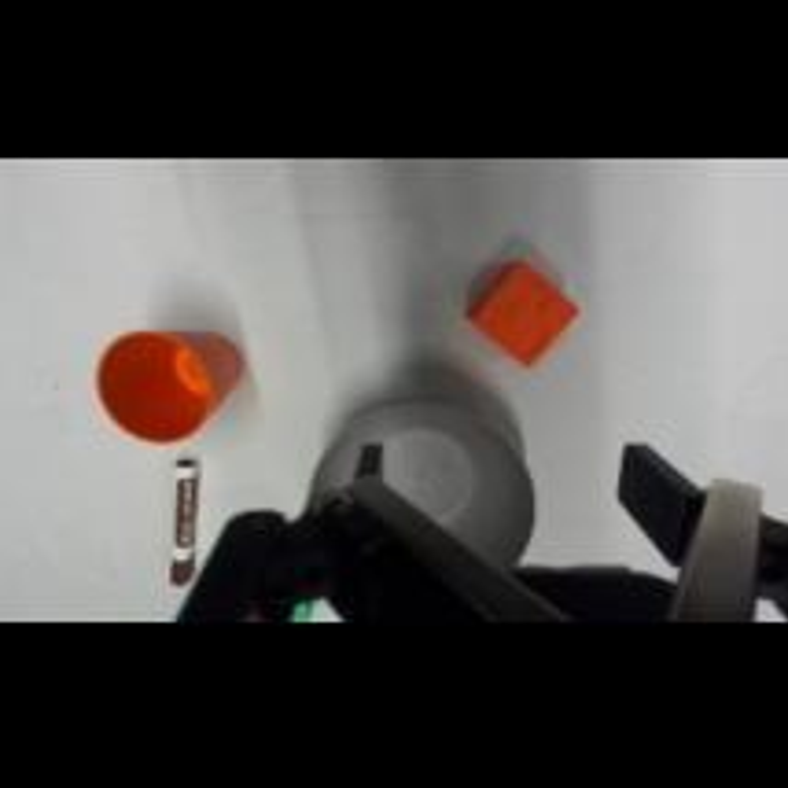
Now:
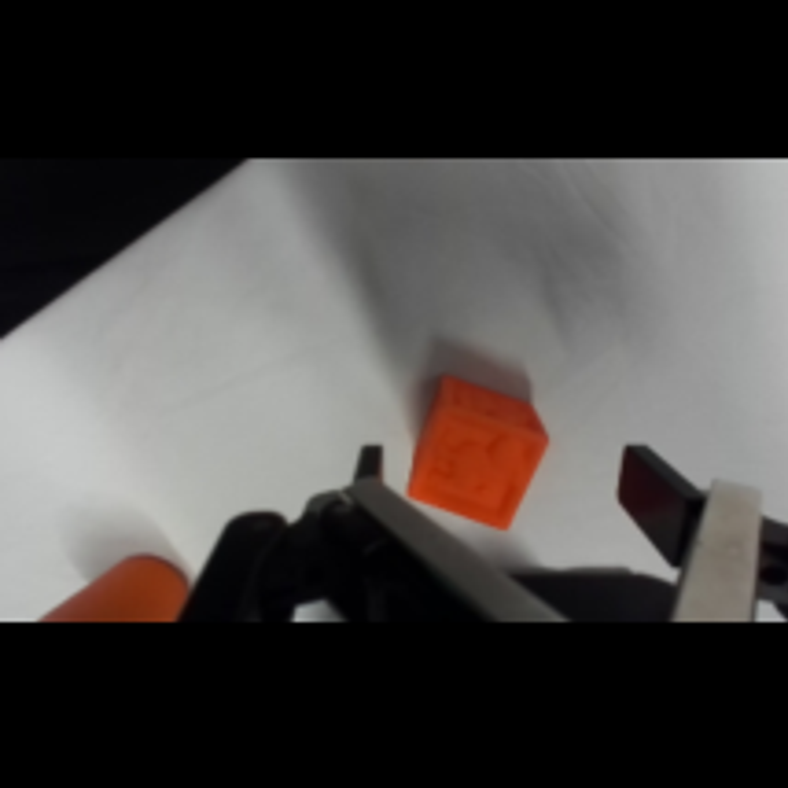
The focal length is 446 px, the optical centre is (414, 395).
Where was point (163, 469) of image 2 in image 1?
[266, 270]
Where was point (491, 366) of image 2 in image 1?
[541, 269]
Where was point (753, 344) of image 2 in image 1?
[704, 309]
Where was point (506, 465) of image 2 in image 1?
[545, 320]
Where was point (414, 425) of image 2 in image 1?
[472, 295]
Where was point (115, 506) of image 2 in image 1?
[211, 289]
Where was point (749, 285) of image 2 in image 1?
[714, 269]
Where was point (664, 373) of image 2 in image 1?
[647, 311]
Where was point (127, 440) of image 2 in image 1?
[246, 236]
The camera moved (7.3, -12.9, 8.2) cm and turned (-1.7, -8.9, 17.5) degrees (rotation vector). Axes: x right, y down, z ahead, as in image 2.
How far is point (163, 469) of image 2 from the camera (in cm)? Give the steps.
In image 1: (266, 270)
Lens distortion: small
Without the rotation = (266, 270) rotated by (1.7, 8.9, -17.5) degrees = (307, 300)
Shift in y = 300 - 469 = -169 px
Pixels from centre = 300 - 395 = -95 px
Depth = (focal length · move down - pixels from centre · move ahead) / shift = (446 · (-12.9) - (-95) · 8.2) / (-169) = (-5753.4 - (-779)) / (-169) = -4974.4 / (-169) = 29.4 cm
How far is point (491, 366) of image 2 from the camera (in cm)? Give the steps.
In image 1: (541, 269)
Lens distortion: small
Without the rotation = (541, 269) rotated by (1.7, 8.9, -17.5) degrees = (571, 202)
Shift in y = 202 - 366 = -164 px
Pixels from centre = 202 - 395 = -193 px
Depth = (focal length · move down - pixels from centre · move ahead) / shift = (446 · (-12.9) - (-193) · 8.2) / (-164) = (-5753.4 - (-1582.6)) / (-164) = -4170.8 / (-164) = 25.4 cm
